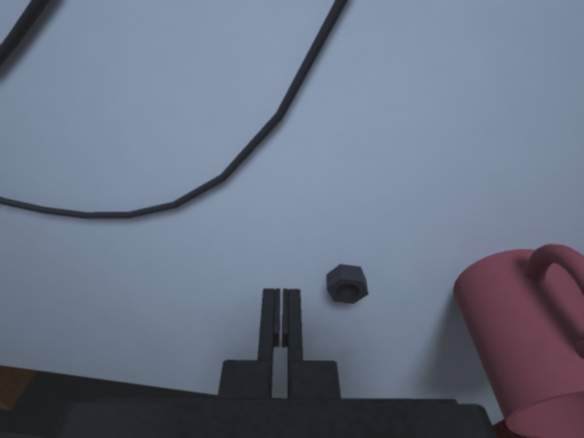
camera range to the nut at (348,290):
22.6 centimeters
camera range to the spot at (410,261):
21.1 centimeters
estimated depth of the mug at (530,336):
16.1 centimeters
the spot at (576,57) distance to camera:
12.8 centimeters
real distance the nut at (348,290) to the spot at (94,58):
20.1 centimeters
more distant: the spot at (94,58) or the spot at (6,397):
The spot at (6,397)
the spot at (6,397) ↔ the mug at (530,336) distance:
277.8 centimeters
